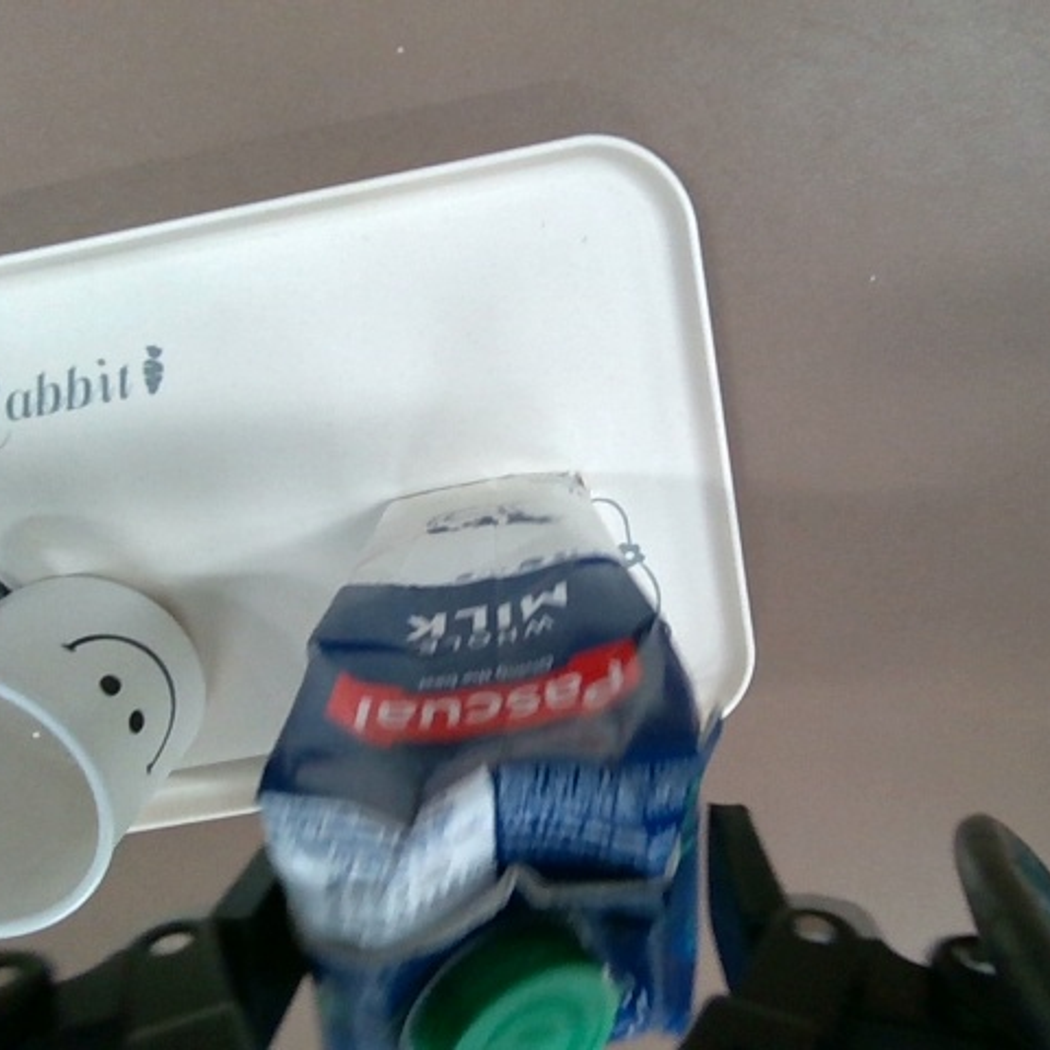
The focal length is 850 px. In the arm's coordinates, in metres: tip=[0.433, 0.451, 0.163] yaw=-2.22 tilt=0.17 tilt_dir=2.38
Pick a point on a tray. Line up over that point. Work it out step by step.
Tray: at (184, 410)
Going straight down, the gripper lands at: (546, 564)
Gap right in the image ≈ -0.127 m
Gap up in the image ≈ 0.061 m
Image right, in the arm's axes = (cos(yaw), sin(yaw)) = (cos(-2.22), sin(-2.22)) = (-0.605, -0.797)
Image up, in the arm's axes = (-sin(yaw), cos(yaw)) = (0.797, -0.605)
Move = gap right × image right + gap up × image up = -0.127 × (-0.605, -0.797) + 0.061 × (0.797, -0.605) = (0.125, 0.064) m
New position = tip + move = (0.433, 0.451) + (0.125, 0.064) = (0.558, 0.515) m
Length of the move = √(0.125² + 0.064²) = 0.140 m
Already lined up (within 0.02 m)? 0.140 ≥ 0.02, so no
